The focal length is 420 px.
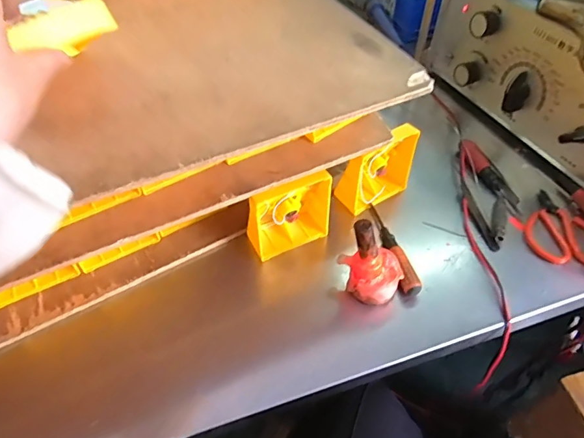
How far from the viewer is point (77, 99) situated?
0.316 meters

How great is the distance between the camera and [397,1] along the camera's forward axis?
0.768m

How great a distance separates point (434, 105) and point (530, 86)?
12.5 centimetres

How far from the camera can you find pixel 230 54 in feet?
1.179

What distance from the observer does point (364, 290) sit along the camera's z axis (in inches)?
15.97

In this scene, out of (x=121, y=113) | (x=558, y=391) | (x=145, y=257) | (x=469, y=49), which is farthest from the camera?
(x=469, y=49)

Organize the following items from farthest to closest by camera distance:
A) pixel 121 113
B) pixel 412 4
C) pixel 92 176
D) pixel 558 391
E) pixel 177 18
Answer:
1. pixel 412 4
2. pixel 558 391
3. pixel 177 18
4. pixel 121 113
5. pixel 92 176

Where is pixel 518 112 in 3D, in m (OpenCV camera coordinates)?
(0.308, -0.144, 0.574)

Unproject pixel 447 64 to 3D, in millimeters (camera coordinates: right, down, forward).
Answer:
(244, -244, 664)

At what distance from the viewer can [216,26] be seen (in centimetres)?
38.1

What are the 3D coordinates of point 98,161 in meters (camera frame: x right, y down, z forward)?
(-0.124, -0.037, 0.270)

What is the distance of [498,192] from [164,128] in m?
0.416

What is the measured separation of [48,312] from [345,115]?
33.6 centimetres

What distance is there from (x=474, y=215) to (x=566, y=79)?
196 millimetres

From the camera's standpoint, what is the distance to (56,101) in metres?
0.314

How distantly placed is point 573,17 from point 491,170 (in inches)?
7.38

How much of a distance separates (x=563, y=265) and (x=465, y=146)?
19.2cm

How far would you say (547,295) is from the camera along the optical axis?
0.430 m

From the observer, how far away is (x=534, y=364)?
62.5 cm

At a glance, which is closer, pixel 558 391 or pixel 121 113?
pixel 121 113

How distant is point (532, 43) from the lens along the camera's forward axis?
0.526 meters

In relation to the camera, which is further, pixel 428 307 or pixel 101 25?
pixel 428 307

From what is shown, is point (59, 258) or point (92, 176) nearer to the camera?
point (92, 176)
